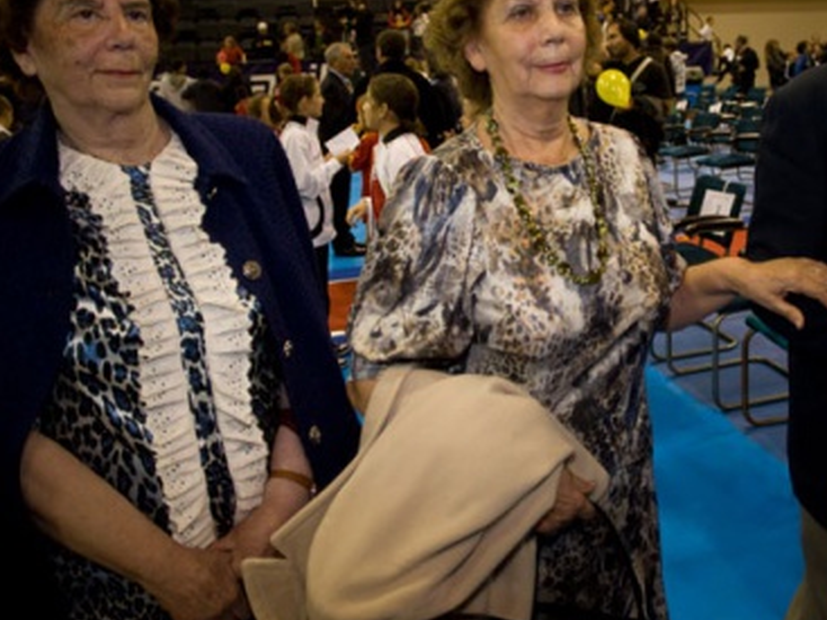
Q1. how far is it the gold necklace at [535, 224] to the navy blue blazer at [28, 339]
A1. Best guess: 0.570 m.

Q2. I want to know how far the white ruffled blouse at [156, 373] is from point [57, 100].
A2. Around 0.348 m, point to point.

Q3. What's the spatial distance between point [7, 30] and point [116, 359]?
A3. Straight line: 0.401 m.

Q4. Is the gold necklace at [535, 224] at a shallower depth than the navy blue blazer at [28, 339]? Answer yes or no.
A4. No

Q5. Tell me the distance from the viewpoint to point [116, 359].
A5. 0.988 m from the camera.

